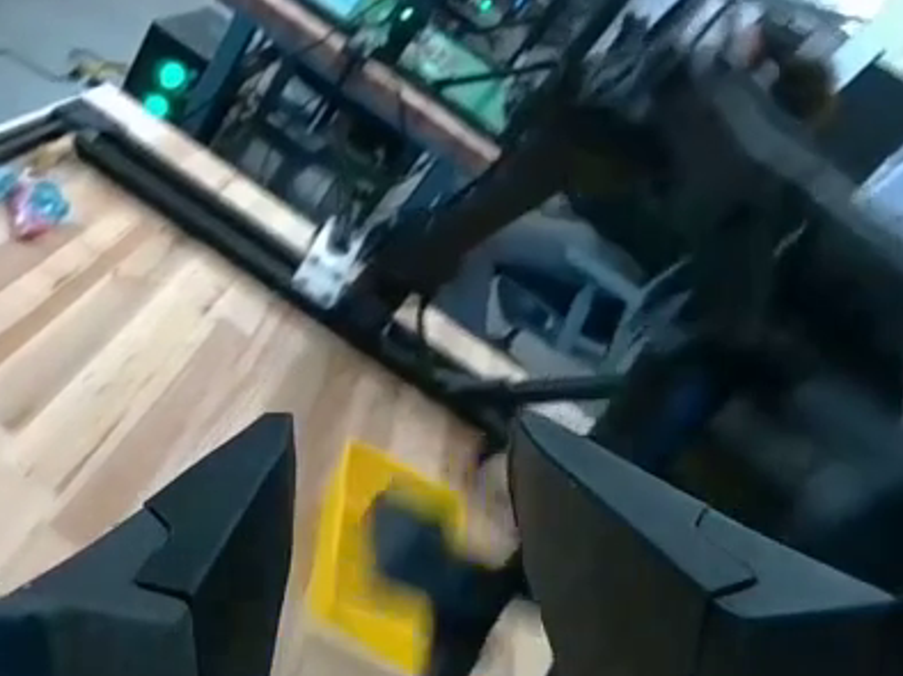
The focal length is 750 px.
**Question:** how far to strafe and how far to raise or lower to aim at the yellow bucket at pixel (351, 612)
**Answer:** left by 6 mm; down by 272 mm

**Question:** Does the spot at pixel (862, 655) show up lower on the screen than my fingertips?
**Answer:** yes

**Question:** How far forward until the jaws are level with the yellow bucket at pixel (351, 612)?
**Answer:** about 276 mm

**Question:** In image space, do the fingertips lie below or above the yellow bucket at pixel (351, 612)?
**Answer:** above

